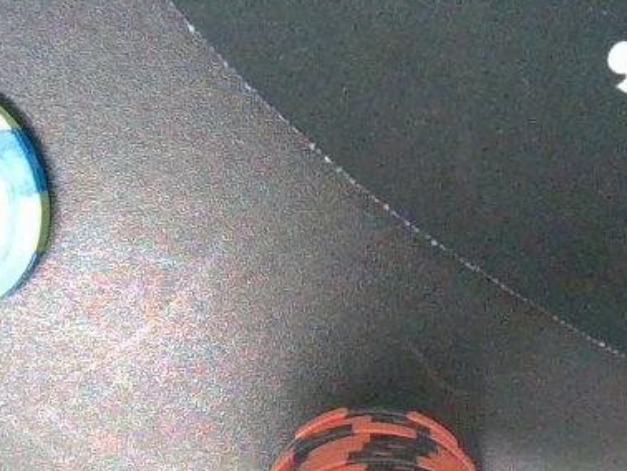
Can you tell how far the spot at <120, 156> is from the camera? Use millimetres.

That's 109 mm.

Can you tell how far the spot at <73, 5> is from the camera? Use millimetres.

That's 106 mm.

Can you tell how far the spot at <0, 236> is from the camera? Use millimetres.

That's 111 mm.

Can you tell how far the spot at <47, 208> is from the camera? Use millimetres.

That's 111 mm.

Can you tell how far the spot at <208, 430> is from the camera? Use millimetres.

That's 115 mm.

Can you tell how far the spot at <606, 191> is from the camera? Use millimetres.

That's 98 mm.

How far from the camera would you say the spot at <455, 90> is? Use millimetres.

It's about 99 mm away.

